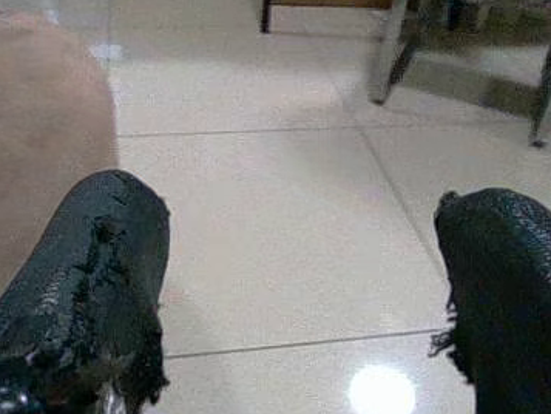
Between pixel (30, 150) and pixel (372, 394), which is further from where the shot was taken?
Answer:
pixel (372, 394)
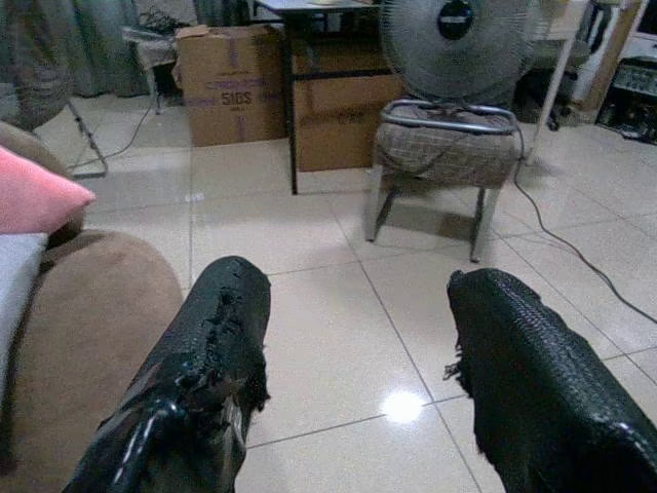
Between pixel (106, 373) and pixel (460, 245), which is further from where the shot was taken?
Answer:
pixel (460, 245)
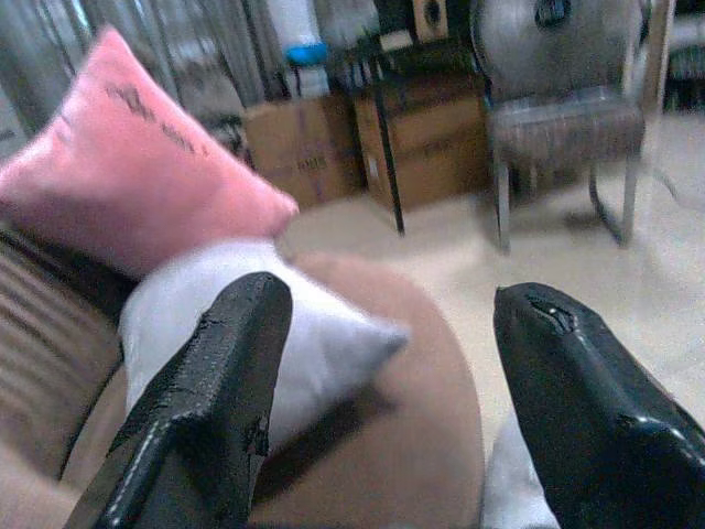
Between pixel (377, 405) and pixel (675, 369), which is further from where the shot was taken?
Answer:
pixel (675, 369)
